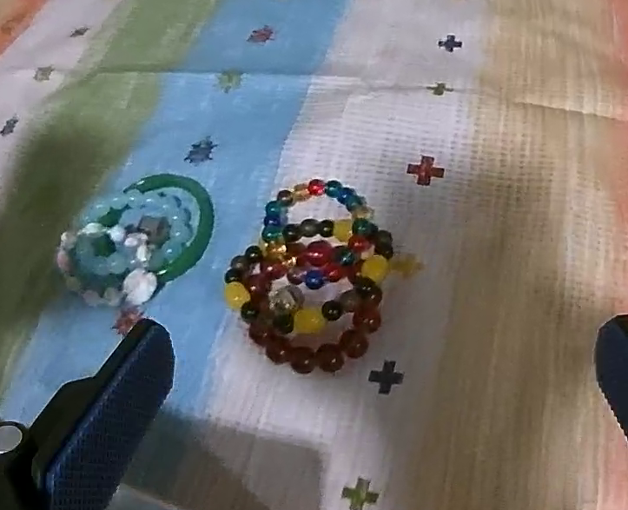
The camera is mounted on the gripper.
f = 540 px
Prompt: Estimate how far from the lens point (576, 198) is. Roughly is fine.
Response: 26 cm.

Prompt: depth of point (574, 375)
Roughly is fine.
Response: 22 cm.

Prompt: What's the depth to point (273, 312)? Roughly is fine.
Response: 26 cm.

